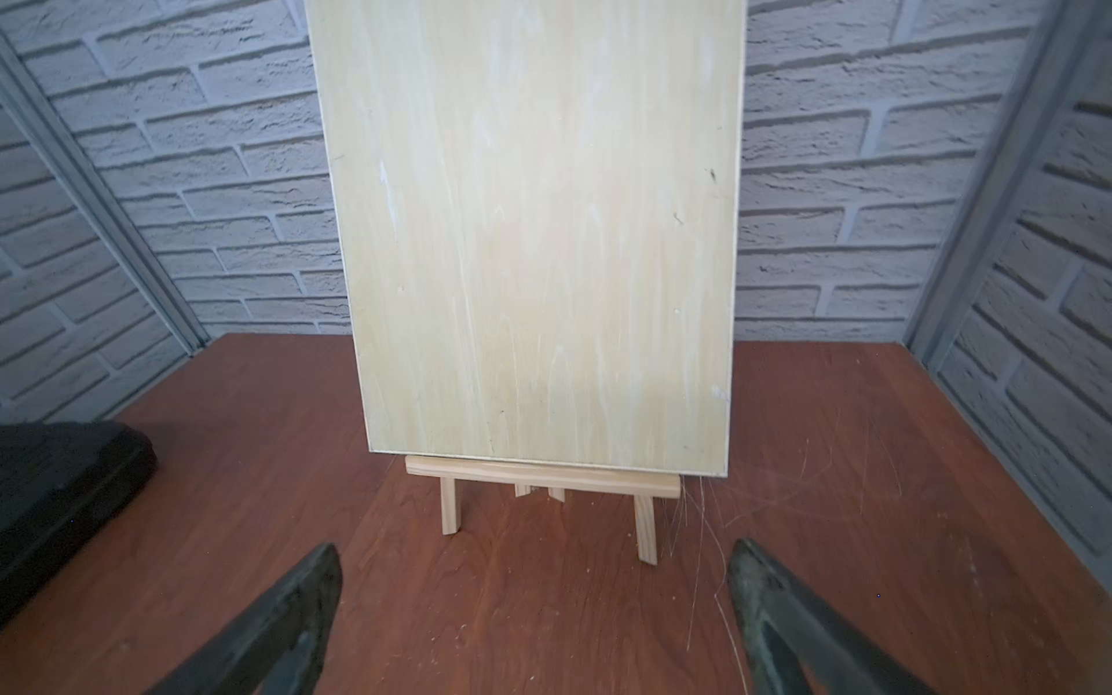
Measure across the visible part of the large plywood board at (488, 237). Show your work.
True size ≈ 27.0 cm
Opposite edges: (340, 237), (734, 237)
Size in pixels = 734 - 340 = 394 px
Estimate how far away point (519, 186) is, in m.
0.25
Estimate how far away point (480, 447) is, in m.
0.32
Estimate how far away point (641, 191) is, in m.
0.24
